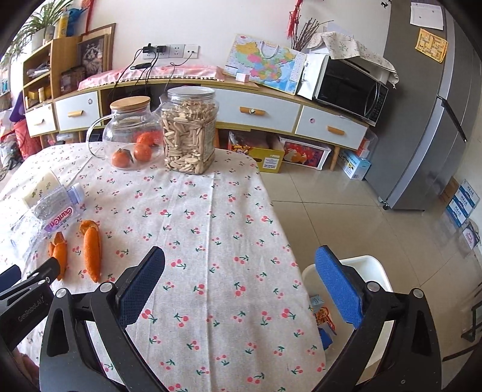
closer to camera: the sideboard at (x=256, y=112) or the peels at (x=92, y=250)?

the peels

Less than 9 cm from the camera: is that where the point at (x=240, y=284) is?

no

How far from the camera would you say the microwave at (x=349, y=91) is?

71.8 cm.

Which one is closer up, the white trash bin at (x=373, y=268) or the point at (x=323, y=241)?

It looks like the white trash bin at (x=373, y=268) is nearer.

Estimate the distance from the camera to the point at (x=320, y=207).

Depth: 85.0 cm.

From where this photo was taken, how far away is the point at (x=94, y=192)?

Looks like 25.9 cm.

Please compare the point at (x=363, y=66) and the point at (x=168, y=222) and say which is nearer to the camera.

That would be the point at (x=168, y=222).

